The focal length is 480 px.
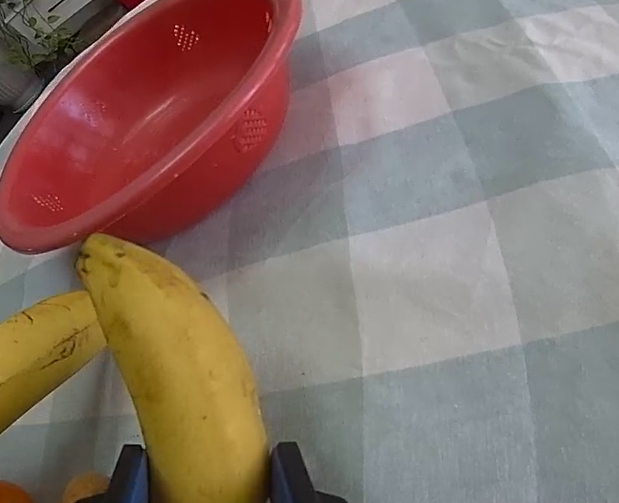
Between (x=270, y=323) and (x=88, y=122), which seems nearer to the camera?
(x=270, y=323)

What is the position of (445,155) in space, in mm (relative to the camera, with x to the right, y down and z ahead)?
(55, -39, 184)

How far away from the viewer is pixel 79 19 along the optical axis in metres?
1.897

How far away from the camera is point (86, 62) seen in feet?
0.901

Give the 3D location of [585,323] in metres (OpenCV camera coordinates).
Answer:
(0.086, 0.017, 0.129)

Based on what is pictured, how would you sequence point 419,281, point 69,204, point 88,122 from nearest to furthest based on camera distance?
point 419,281, point 69,204, point 88,122

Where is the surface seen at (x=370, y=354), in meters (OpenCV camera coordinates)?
(0.021, 0.033, 0.154)

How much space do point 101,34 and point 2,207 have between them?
204.0 centimetres

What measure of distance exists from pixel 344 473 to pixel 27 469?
0.165 m

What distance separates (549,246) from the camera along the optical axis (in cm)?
14.6

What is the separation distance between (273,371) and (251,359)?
1.1 cm

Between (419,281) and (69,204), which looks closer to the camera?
(419,281)

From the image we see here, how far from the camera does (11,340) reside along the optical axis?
0.153 metres

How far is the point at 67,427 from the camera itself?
19.2 centimetres

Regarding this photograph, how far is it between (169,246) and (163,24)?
0.515ft

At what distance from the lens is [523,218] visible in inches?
6.11

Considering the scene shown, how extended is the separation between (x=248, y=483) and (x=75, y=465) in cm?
12.5

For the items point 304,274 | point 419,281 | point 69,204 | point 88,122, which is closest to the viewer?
point 419,281

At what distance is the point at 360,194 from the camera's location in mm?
190

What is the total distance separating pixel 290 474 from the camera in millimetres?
98

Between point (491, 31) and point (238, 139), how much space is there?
143mm

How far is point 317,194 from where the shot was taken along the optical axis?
0.654ft

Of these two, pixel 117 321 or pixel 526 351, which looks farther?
pixel 526 351
